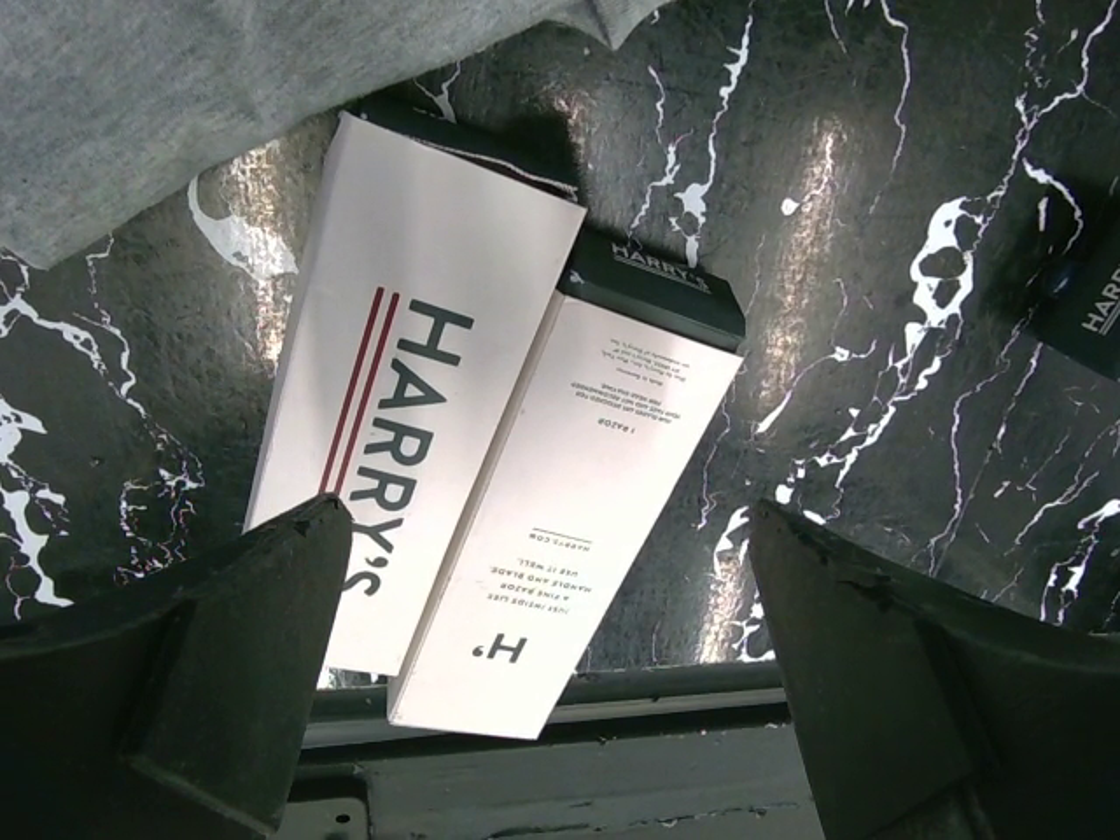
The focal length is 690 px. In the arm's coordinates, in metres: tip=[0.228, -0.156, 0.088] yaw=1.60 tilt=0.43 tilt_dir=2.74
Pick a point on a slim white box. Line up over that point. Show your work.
Slim white box: pixel (433, 258)
Where the gripper would land: (526, 424)
Gap right in the picture: about -0.022 m
Gap up in the picture: about 0.047 m
Picture right, in the arm's axes = (cos(yaw), sin(yaw)) = (cos(1.60), sin(1.60)) = (-0.029, 1.000)
Picture up, in the arm's axes = (-sin(yaw), cos(yaw)) = (-1.000, -0.029)
Move = gap right * picture right + gap up * picture up = -0.022 * (-0.029, 1.000) + 0.047 * (-1.000, -0.029) = (-0.046, -0.023) m
Target = tip + move = (0.228, -0.156) + (-0.046, -0.023) = (0.182, -0.179) m
Length of the move = sqrt((-0.046)^2 + (-0.023)^2) = 0.051 m
Lined up already (within 0.02 m)? 0.051 >= 0.02, so no
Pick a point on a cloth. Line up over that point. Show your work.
Cloth: pixel (126, 97)
Where the gripper would land: (526, 424)
Gap right in the picture: about -0.080 m
Gap up in the picture: about 0.081 m
Picture right, in the arm's axes = (cos(yaw), sin(yaw)) = (cos(1.60), sin(1.60)) = (-0.029, 1.000)
Picture up, in the arm's axes = (-sin(yaw), cos(yaw)) = (-1.000, -0.029)
Move = gap right * picture right + gap up * picture up = -0.080 * (-0.029, 1.000) + 0.081 * (-1.000, -0.029) = (-0.079, -0.082) m
Target = tip + move = (0.228, -0.156) + (-0.079, -0.082) = (0.149, -0.238) m
Length of the move = sqrt((-0.079)^2 + (-0.082)^2) = 0.114 m
Lined up already (within 0.02 m)? 0.114 >= 0.02, so no
